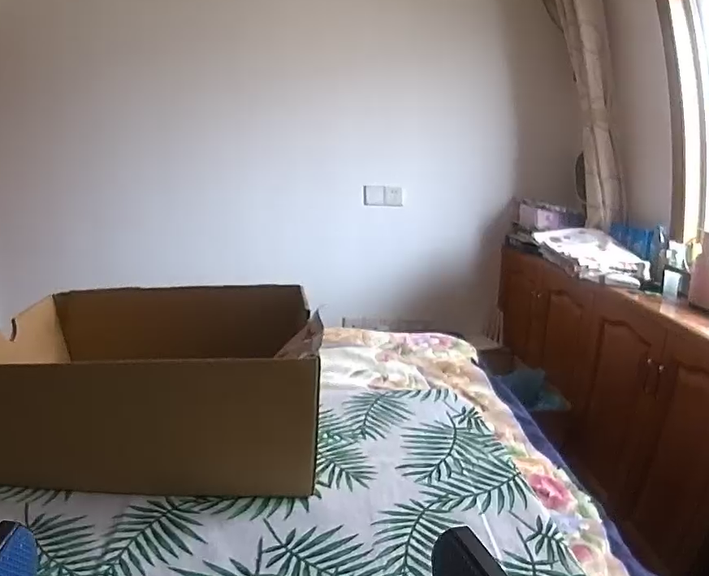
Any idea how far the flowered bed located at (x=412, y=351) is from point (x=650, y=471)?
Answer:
82 centimeters.
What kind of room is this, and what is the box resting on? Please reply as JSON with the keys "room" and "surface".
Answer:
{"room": "bedroom", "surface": "bed"}
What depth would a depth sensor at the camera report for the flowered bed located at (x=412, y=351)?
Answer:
144 centimeters.
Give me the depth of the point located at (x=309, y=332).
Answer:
38 centimeters.
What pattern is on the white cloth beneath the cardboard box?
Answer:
Green palm-like leaves
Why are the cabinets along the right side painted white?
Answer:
They aren't white; the cabinets are a reddish-brown wood.
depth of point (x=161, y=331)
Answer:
55 centimeters.
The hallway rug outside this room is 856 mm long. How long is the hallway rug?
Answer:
856 mm
